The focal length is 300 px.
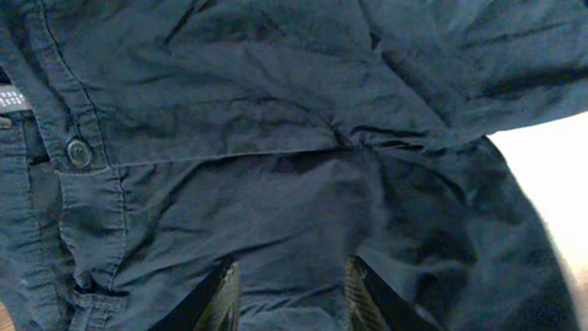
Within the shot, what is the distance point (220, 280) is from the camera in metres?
0.07

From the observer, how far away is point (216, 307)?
0.226 feet

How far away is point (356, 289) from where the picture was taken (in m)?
0.08

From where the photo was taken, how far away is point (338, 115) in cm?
20.5

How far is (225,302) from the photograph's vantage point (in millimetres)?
78

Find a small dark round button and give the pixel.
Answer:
[79, 151]

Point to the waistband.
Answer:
(36,184)

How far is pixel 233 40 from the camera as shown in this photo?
0.18 m
